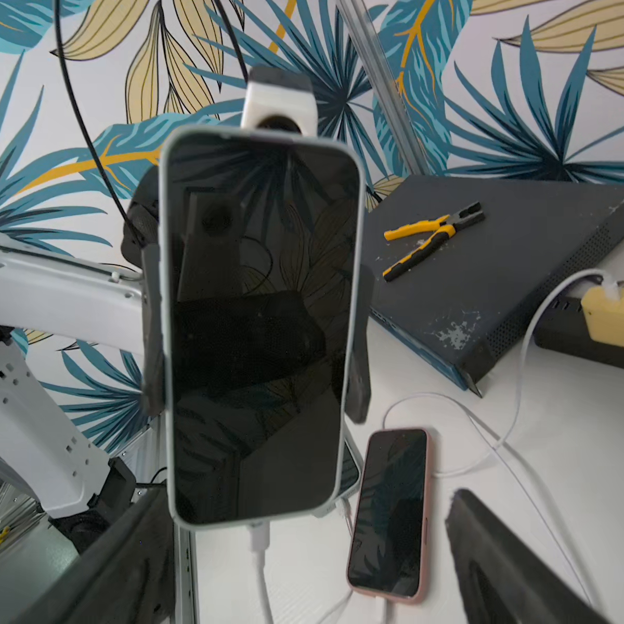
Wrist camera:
[request] how far in front of the tool tip is the yellow adapter @ (617, 319), along the approach
(in m)
[reply] The yellow adapter @ (617, 319) is 0.204 m ahead.
[request] My camera shows the pink-cased phone; should I move up or down in this frame to point straight at it?
[reply] Down, toward the pink-cased phone.
[request] How far do I need to slide sideways to line up with the yellow adapter @ (617, 319)? (in m)
[reply] Roughly 0.265 m to the right for the yellow adapter @ (617, 319).
[request] left or right for the pink-cased phone
[reply] The pink-cased phone? right.
